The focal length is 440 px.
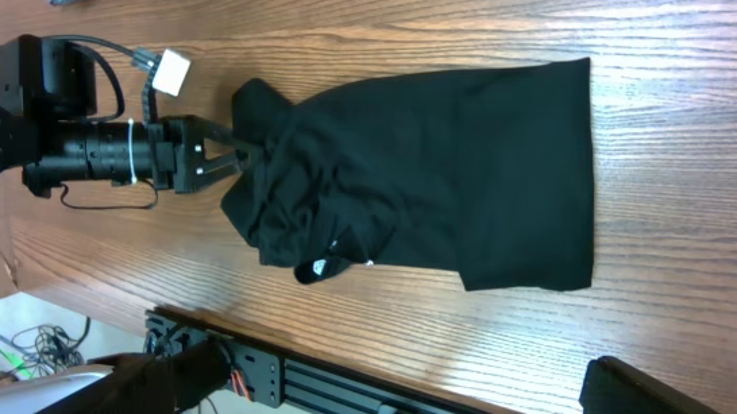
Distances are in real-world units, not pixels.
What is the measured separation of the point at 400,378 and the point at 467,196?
0.216 metres

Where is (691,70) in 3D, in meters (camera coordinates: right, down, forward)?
(0.239, -0.101, 0.318)

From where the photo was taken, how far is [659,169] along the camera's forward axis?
1.096 ft

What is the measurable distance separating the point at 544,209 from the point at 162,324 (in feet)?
1.734

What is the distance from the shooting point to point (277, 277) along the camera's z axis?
1.740 feet

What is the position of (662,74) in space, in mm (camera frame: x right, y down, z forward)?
(222, -100, 327)

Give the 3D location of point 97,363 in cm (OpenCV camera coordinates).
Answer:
(-26.4, 15.3, 42.5)

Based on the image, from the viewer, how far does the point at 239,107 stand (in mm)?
511

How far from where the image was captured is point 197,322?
595 mm

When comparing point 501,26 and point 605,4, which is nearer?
point 605,4

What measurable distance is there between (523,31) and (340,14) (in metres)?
0.183

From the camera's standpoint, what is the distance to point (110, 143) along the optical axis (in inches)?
15.97

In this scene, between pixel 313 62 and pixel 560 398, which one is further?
pixel 313 62

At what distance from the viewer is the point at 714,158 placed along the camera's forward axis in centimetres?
31.7

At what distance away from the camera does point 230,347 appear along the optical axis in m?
0.543

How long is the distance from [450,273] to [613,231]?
0.148 m

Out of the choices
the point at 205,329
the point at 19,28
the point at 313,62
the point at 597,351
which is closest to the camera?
the point at 597,351

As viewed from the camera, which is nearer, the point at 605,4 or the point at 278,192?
the point at 605,4

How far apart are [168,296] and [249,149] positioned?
314 mm

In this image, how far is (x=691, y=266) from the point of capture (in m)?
0.331

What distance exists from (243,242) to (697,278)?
465 mm

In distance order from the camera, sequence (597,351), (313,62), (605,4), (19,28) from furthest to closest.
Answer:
(19,28), (313,62), (597,351), (605,4)

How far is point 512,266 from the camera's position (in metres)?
0.369
